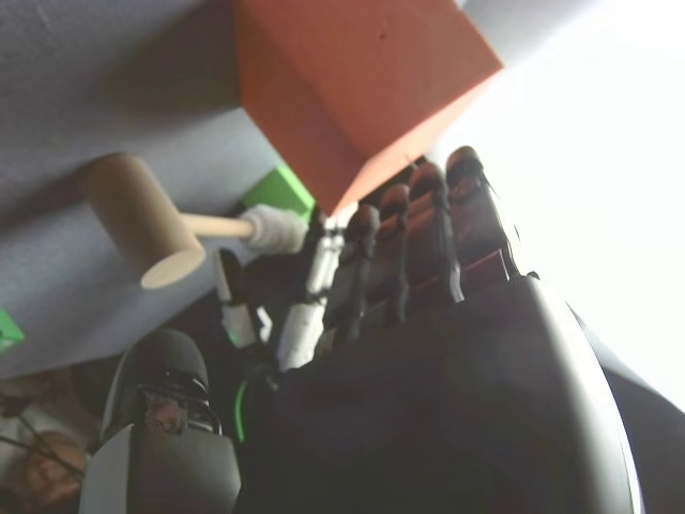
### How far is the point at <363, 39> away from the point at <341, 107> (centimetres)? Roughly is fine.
4

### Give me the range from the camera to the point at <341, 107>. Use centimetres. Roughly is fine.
17

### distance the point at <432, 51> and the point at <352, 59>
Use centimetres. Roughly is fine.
4

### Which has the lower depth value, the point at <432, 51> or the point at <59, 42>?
point at <59, 42>

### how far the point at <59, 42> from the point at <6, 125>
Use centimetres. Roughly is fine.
5

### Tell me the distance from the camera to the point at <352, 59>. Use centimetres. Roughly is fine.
17

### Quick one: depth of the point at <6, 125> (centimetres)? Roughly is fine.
14

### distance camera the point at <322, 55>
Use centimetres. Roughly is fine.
17

